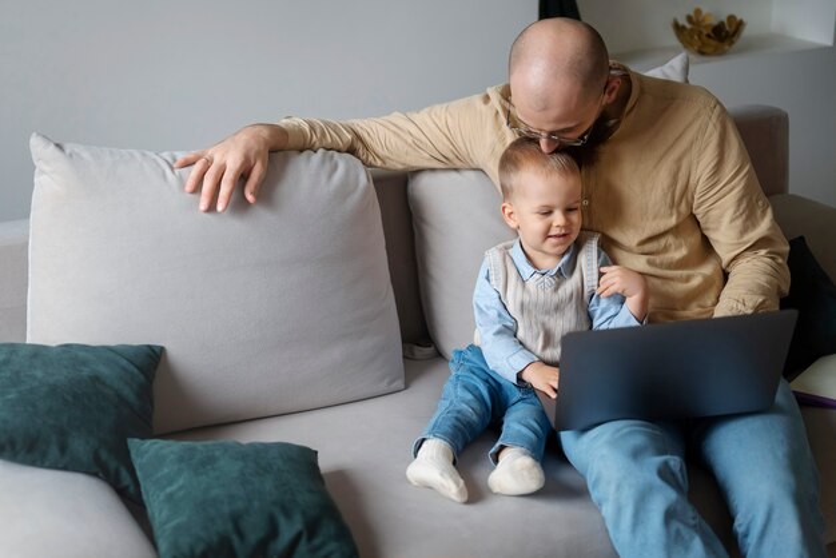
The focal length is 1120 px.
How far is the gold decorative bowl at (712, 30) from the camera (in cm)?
393.6
